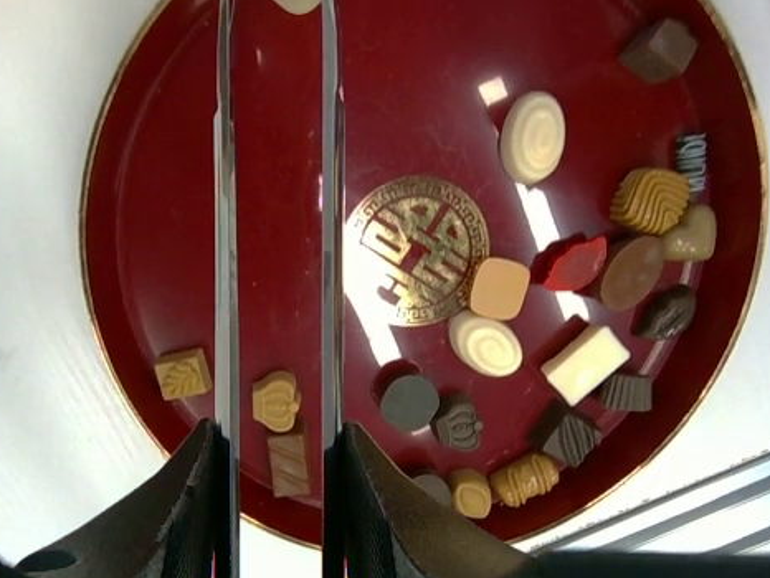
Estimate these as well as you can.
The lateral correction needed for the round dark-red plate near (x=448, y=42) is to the right.
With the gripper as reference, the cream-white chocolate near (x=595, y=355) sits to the right.
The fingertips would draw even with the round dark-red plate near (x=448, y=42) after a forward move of 21 cm.
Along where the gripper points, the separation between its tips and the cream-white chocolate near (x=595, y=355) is 11 cm.
